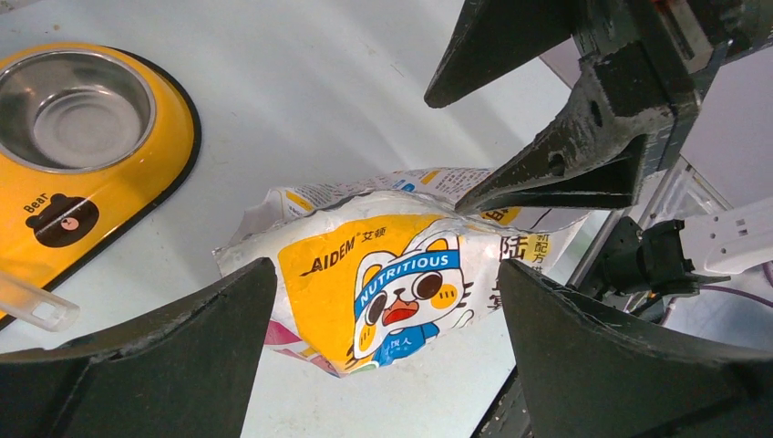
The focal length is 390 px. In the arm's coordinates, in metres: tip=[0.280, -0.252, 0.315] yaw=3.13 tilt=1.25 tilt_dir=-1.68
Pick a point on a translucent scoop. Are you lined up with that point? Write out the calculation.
Translucent scoop: pixel (30, 305)
Spot straight below the gripper: (338, 301)
Gap right in the image: about -0.217 m
Gap up in the image: about 0.007 m
Image right, in the arm's axes = (cos(yaw), sin(yaw)) = (cos(3.13), sin(3.13)) = (-1.000, 0.012)
Image up, in the arm's axes = (-sin(yaw), cos(yaw)) = (-0.012, -1.000)
Move = gap right * image right + gap up * image up = -0.217 * (-1.000, 0.012) + 0.007 * (-0.012, -1.000) = (0.217, -0.010) m
Target = tip + move = (0.280, -0.252) + (0.217, -0.010) = (0.497, -0.262) m
Length of the move = sqrt(0.217^2 + (-0.010)^2) = 0.217 m
Lined up (within 0.02 m)? 0.217 >= 0.02, so no
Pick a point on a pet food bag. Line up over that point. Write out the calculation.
Pet food bag: pixel (385, 260)
Spot straight below the gripper: (338, 301)
Gap right in the image: about 0.032 m
Gap up in the image: about 0.029 m
Image right, in the arm's axes = (cos(yaw), sin(yaw)) = (cos(3.13), sin(3.13)) = (-1.000, 0.012)
Image up, in the arm's axes = (-sin(yaw), cos(yaw)) = (-0.012, -1.000)
Move = gap right * image right + gap up * image up = 0.032 * (-1.000, 0.012) + 0.029 * (-0.012, -1.000) = (-0.032, -0.029) m
Target = tip + move = (0.280, -0.252) + (-0.032, -0.029) = (0.248, -0.281) m
Length of the move = sqrt((-0.032)^2 + (-0.029)^2) = 0.043 m
Lined up before the move (within 0.02 m)? 0.043 >= 0.02, so no
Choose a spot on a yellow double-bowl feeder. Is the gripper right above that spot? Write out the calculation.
Yellow double-bowl feeder: pixel (100, 128)
Spot straight below the gripper: (338, 301)
Gap right in the image: about -0.233 m
Gap up in the image: about 0.203 m
Image right, in the arm's axes = (cos(yaw), sin(yaw)) = (cos(3.13), sin(3.13)) = (-1.000, 0.012)
Image up, in the arm's axes = (-sin(yaw), cos(yaw)) = (-0.012, -1.000)
Move = gap right * image right + gap up * image up = -0.233 * (-1.000, 0.012) + 0.203 * (-0.012, -1.000) = (0.231, -0.206) m
Target = tip + move = (0.280, -0.252) + (0.231, -0.206) = (0.511, -0.458) m
Length of the move = sqrt(0.231^2 + (-0.206)^2) = 0.310 m
Lined up (within 0.02 m)? 0.310 >= 0.02, so no
